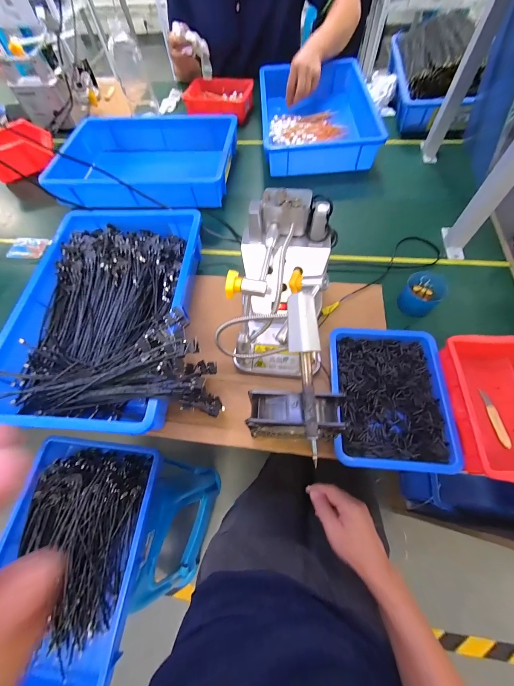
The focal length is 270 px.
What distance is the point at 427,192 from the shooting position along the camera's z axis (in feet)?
2.167

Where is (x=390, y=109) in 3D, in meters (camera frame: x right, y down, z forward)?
(0.401, -0.705, 0.799)

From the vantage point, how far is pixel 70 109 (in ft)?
2.716

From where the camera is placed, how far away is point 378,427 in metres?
0.400

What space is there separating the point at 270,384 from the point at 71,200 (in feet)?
2.107

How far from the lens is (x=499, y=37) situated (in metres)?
0.533

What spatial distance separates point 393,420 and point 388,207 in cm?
57.3

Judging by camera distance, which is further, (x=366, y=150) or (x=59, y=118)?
(x=59, y=118)

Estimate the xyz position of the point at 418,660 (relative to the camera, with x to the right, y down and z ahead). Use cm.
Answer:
(19.2, 37.7, 31.6)

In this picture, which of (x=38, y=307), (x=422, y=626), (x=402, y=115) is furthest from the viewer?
(x=402, y=115)

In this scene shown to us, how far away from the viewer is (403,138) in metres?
0.768

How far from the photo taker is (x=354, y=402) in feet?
1.335

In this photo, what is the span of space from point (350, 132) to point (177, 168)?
0.507m

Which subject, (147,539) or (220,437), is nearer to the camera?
(220,437)

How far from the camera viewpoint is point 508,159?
41.8 cm

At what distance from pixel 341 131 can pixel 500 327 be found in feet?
2.213

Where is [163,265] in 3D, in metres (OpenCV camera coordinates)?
(-0.174, -0.143, 0.492)

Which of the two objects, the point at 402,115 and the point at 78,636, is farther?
the point at 402,115

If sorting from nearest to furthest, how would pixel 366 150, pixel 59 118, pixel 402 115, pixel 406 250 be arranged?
pixel 406 250 < pixel 366 150 < pixel 402 115 < pixel 59 118

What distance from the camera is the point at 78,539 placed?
0.531m

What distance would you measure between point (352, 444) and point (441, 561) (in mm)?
1364

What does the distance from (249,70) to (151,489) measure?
1326 millimetres

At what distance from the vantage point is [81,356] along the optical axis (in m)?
0.456
